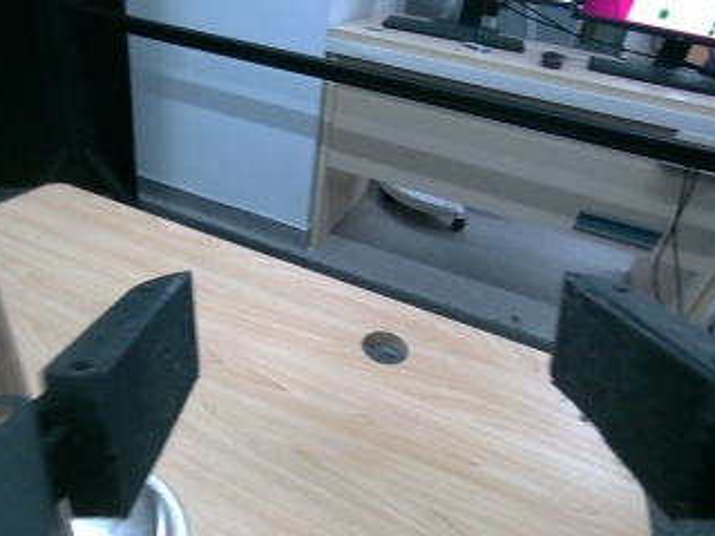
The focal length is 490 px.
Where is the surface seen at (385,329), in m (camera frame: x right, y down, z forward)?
(0.030, 0.067, 0.536)

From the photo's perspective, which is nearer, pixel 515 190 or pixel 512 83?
pixel 512 83

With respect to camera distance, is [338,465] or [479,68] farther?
[479,68]

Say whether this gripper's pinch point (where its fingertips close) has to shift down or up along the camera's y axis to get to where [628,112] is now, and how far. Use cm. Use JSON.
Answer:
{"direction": "up", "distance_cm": 37.7}

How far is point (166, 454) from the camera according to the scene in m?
0.371

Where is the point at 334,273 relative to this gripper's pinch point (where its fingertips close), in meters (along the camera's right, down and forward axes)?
(-0.085, 0.012, 1.538)

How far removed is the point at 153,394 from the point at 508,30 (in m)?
2.107

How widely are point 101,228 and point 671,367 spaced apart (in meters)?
0.663

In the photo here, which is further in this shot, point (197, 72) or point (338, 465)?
point (197, 72)

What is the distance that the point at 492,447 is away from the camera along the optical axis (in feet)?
1.399

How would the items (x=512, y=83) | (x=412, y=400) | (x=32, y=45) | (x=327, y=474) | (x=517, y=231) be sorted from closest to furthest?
(x=327, y=474), (x=412, y=400), (x=512, y=83), (x=32, y=45), (x=517, y=231)

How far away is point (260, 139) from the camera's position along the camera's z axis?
5.177ft

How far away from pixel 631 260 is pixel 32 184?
2301 millimetres

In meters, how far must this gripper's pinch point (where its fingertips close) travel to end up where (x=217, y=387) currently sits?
0.361

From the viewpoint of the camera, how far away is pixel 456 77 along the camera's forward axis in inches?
50.87

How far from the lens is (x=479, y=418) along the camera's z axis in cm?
45.1

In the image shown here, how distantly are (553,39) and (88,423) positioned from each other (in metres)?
2.104

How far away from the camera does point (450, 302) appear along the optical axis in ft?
5.271

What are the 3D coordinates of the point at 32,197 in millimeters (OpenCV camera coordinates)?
(-453, -98, 650)

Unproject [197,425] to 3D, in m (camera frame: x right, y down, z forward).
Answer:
(-0.133, 0.131, 0.397)

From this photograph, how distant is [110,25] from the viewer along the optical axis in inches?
51.15

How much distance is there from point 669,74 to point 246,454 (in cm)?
149.9

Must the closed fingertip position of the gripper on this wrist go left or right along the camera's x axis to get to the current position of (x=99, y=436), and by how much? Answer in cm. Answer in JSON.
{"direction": "left", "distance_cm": 3.8}

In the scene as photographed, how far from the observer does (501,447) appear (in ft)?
1.404

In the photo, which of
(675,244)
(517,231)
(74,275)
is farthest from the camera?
(517,231)

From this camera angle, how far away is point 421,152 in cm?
145.6

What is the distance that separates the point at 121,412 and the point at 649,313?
83 mm
